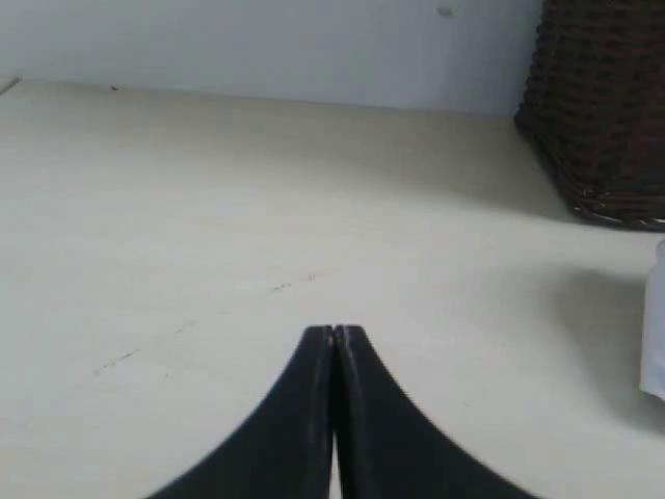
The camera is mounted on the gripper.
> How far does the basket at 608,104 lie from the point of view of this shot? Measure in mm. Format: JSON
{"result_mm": 454}
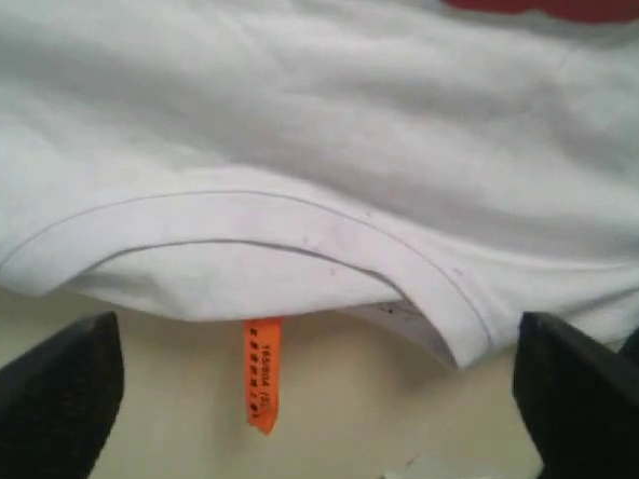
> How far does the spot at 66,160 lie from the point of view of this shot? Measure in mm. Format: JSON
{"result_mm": 192}
